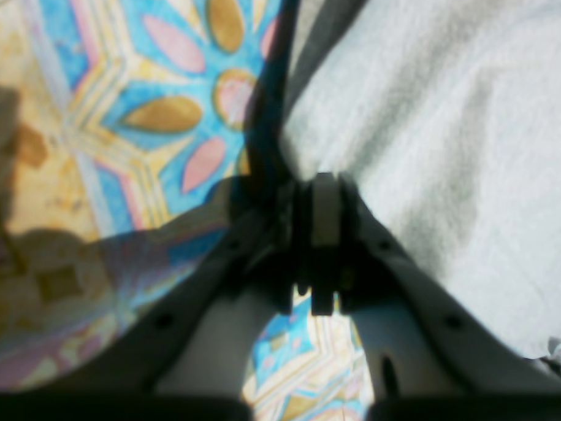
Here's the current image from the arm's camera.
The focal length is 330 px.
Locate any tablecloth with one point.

x=133, y=113

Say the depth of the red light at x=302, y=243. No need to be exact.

Not in frame.

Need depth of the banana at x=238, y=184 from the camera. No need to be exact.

No banana in this image.

